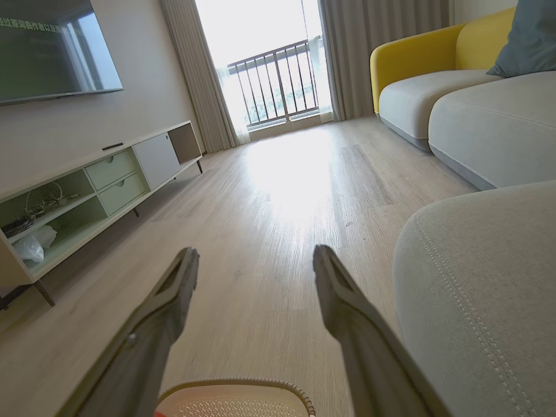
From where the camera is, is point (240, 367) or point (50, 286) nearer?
point (240, 367)

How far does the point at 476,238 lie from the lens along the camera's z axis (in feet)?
1.25

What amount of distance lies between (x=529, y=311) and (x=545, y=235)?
0.389ft

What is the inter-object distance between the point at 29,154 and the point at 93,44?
0.93 meters

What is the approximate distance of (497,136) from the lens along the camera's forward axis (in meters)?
0.92

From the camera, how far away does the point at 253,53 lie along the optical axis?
10.612 ft

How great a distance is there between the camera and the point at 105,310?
3.374 ft

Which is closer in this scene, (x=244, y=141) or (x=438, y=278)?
(x=438, y=278)

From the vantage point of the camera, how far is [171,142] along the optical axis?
2156mm

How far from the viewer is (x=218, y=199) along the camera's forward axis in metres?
1.87

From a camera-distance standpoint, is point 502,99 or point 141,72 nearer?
point 502,99

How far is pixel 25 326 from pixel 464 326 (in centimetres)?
146.4

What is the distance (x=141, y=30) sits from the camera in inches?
98.67

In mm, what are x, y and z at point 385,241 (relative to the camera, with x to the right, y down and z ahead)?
(371, 116, 1029)

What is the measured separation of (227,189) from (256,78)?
195.0cm

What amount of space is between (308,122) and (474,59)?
174.3 cm

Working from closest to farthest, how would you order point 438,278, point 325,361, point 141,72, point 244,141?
point 438,278
point 325,361
point 141,72
point 244,141

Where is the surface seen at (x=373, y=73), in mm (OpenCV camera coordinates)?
(845, -1198, 2592)

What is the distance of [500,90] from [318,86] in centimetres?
241.7

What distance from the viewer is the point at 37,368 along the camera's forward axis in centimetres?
82.5

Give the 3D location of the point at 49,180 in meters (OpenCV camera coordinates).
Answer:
(-1.004, -0.124, 1.163)

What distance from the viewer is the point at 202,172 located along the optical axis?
268.5cm

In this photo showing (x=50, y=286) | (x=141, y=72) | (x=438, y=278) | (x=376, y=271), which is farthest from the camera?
(x=141, y=72)
